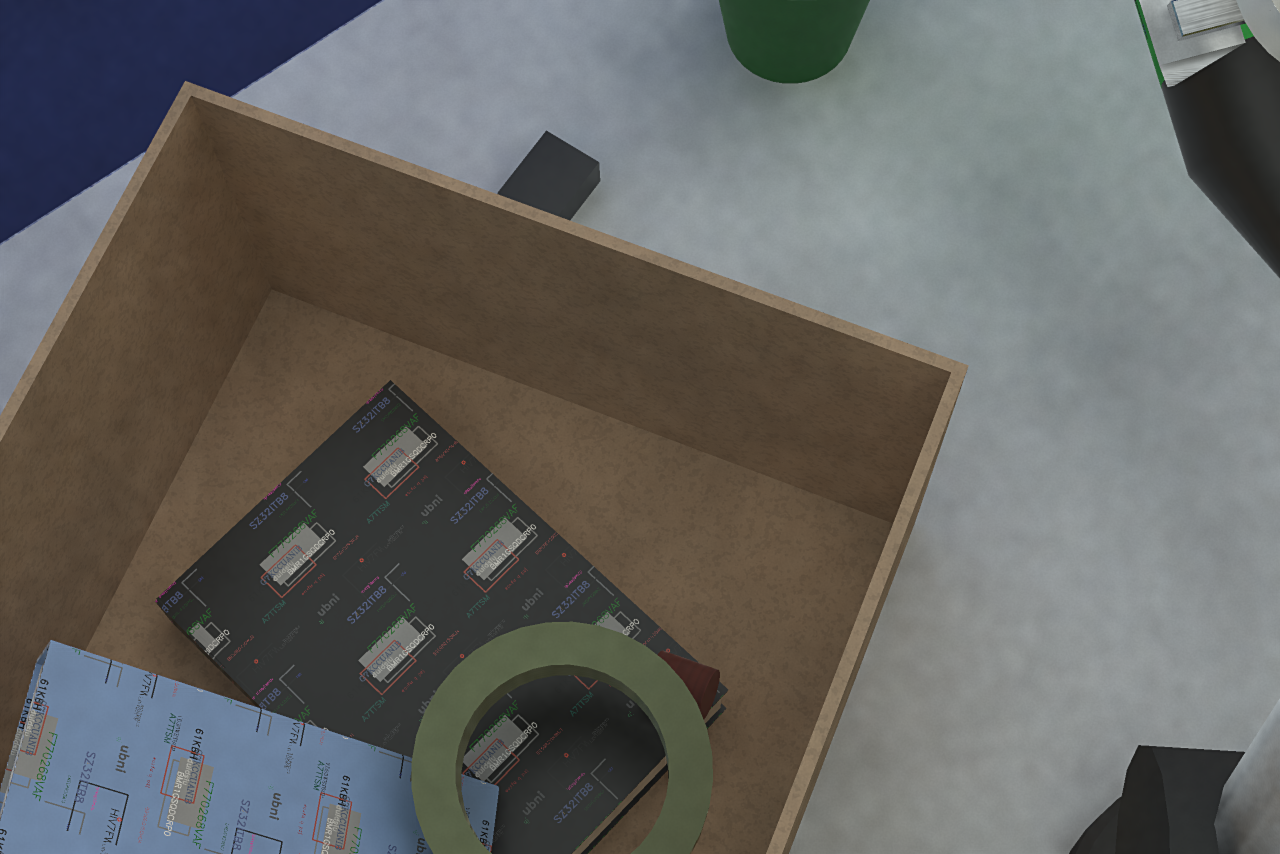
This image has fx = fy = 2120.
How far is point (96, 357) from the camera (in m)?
0.770
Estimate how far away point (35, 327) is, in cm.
92.0
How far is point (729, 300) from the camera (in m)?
0.742
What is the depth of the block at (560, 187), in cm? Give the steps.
Real size ~ 3.2 cm
Opposite edges: (524, 159), (582, 204)
Size in the image = sqrt((582 - 524)**2 + (204 - 159)**2) = 73 px
Distance = focal length * real size / size in the image = 2120 * 3.2 / 73 = 92.9 cm
